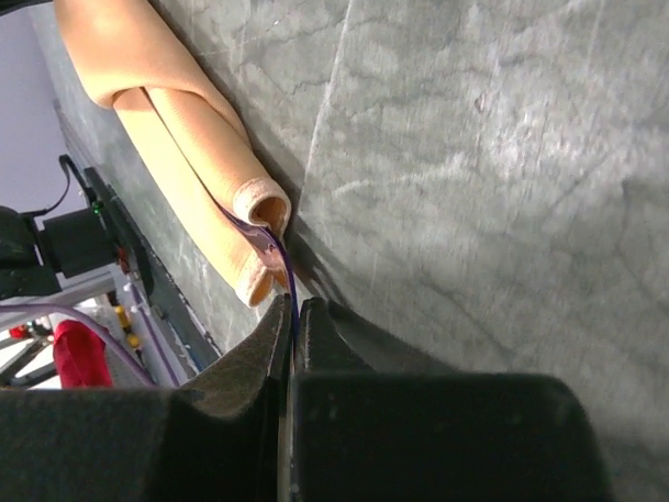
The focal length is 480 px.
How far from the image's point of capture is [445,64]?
80mm

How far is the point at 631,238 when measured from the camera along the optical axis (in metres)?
0.065

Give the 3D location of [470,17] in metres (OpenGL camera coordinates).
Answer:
(0.021, 0.036, -0.073)

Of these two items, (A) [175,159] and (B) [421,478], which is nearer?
(B) [421,478]

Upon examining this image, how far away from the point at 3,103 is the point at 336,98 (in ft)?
2.268

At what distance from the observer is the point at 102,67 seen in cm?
18.5

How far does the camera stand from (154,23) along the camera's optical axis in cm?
17.1

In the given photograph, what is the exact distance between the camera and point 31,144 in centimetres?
66.2

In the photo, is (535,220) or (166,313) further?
(166,313)

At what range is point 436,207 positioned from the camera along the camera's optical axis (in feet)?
0.308

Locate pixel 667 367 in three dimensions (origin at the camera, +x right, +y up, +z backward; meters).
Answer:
(0.046, -0.016, -0.067)

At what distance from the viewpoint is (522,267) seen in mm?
82

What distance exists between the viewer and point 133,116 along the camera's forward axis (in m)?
0.201

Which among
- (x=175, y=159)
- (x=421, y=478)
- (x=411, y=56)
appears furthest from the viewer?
(x=175, y=159)

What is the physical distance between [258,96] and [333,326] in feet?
0.237

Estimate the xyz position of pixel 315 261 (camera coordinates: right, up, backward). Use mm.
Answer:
(-6, -3, -146)

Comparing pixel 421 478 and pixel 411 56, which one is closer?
pixel 421 478

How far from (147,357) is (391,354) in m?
0.699

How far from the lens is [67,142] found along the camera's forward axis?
67.6cm

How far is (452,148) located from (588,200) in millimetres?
26

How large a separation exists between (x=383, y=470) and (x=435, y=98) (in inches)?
2.75

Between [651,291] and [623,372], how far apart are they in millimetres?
15

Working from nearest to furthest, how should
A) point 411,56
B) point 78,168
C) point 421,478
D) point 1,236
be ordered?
point 421,478 → point 411,56 → point 1,236 → point 78,168
